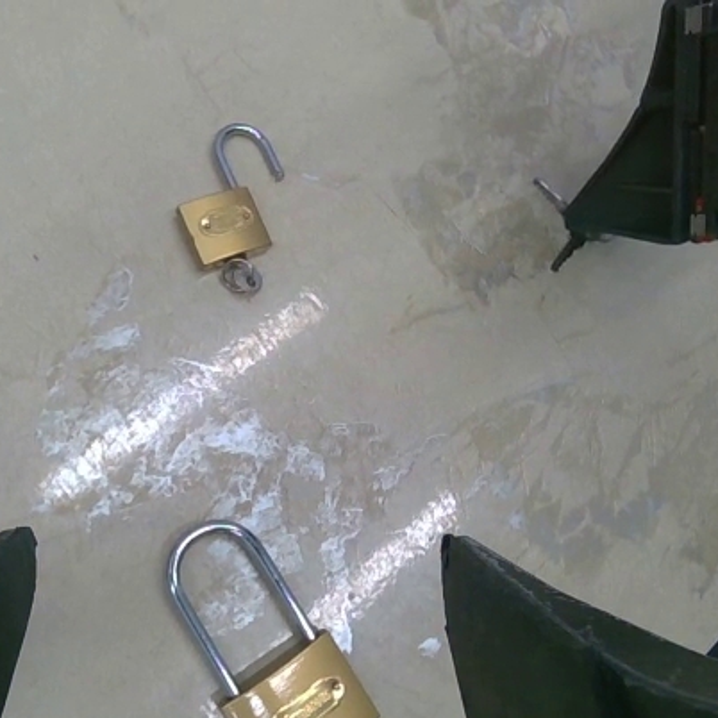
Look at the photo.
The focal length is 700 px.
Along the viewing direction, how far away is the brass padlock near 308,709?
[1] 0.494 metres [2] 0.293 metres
2
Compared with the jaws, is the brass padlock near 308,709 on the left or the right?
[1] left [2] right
2
